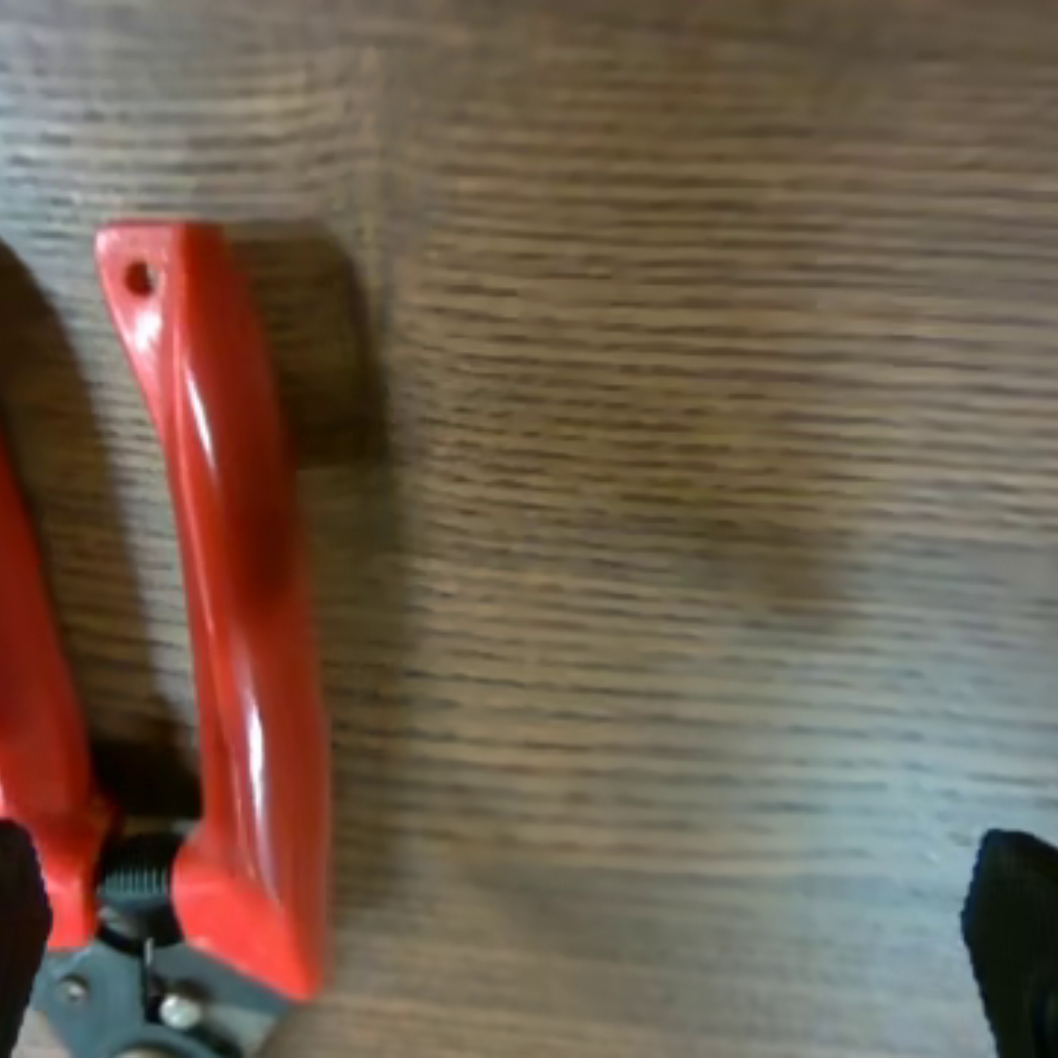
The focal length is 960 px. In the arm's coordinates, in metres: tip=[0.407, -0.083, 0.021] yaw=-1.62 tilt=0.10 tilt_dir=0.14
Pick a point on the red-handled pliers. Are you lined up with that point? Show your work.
Red-handled pliers: pixel (186, 938)
Where the gripper would land: (513, 716)
Offset right in the image: about -0.042 m
Offset up in the image: about -0.027 m
Image right, in the arm's axes = (cos(yaw), sin(yaw)) = (cos(-1.62), sin(-1.62)) = (-0.049, -0.999)
Image up, in the arm's axes = (-sin(yaw), cos(yaw)) = (0.999, -0.049)
Move = offset right * image right + offset up * image up = -0.042 * (-0.049, -0.999) + (-0.027) * (0.999, -0.049) = (-0.025, 0.043) m
Goal = tip + move = (0.407, -0.083) + (-0.025, 0.043) = (0.382, -0.040) m
Length of the move = sqrt((-0.025)^2 + 0.043^2) = 0.050 m
Lined up (within 0.02 m)? 0.050 >= 0.02, so no
